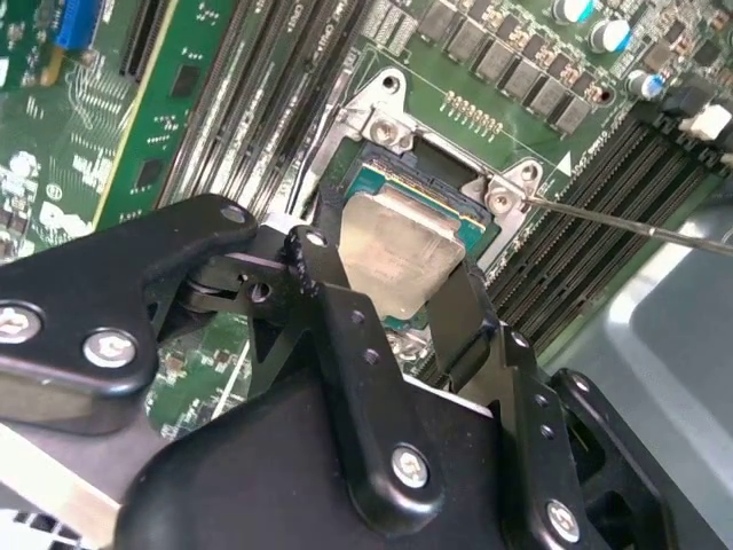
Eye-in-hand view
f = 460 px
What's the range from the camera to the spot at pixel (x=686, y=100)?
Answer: 12.8 centimeters
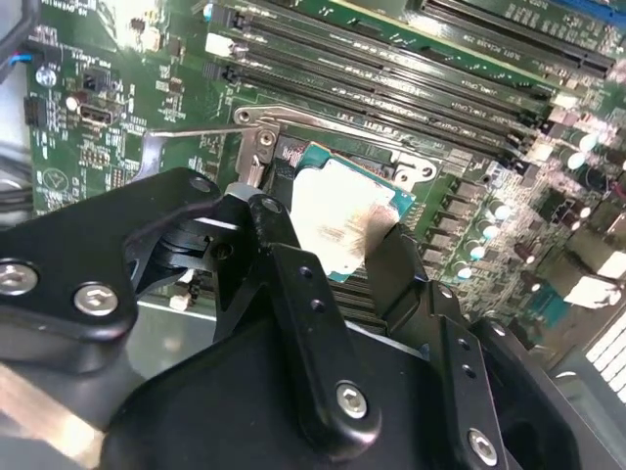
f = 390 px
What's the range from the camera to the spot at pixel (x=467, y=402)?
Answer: 7.5 centimeters
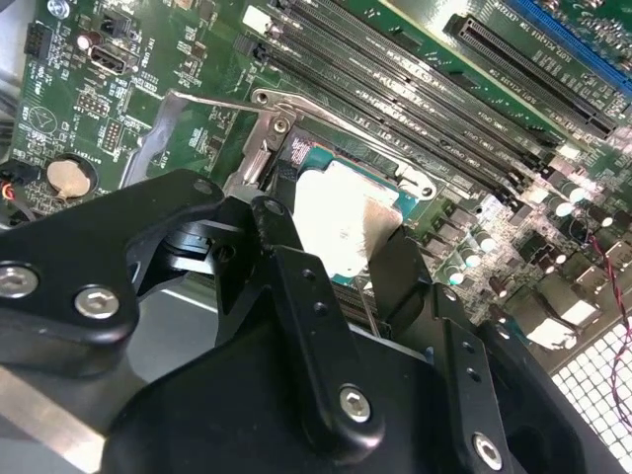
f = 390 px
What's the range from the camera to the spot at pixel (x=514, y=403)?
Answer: 9.8 centimeters
